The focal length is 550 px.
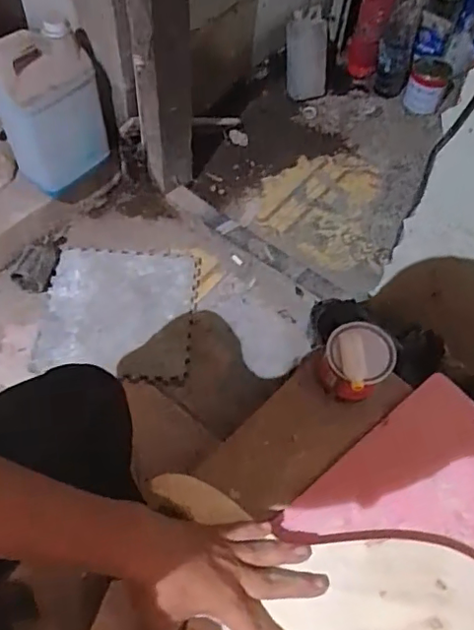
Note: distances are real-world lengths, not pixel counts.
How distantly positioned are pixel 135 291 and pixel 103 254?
12.3cm

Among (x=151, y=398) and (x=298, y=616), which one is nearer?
(x=298, y=616)

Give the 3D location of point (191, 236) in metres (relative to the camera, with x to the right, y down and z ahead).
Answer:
(-0.100, -0.174, 1.229)

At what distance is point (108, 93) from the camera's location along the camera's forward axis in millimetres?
1022

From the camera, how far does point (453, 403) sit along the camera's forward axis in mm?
622

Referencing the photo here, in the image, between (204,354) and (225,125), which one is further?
(225,125)

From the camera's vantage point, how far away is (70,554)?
37.6 centimetres

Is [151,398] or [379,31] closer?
[151,398]

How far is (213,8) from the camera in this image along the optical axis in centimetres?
122.1

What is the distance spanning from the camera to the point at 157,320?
1132mm

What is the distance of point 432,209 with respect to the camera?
791 mm

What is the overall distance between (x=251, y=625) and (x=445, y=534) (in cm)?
23.2

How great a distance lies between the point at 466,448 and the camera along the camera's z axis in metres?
0.599

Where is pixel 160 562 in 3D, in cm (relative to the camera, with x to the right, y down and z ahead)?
(-5.7, 18.5, 41.3)

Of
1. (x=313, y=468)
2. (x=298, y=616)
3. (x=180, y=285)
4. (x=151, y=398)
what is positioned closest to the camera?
(x=298, y=616)

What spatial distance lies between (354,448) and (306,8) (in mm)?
1181

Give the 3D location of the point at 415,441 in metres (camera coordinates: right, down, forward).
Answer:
(0.197, 0.140, 0.602)

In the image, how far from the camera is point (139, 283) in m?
1.181

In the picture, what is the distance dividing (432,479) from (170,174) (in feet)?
2.903

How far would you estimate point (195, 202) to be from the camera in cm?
128.3

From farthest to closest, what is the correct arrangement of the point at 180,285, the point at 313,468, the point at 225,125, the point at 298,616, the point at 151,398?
the point at 225,125, the point at 180,285, the point at 151,398, the point at 313,468, the point at 298,616

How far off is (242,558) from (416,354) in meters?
0.425

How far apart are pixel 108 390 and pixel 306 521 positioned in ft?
0.799
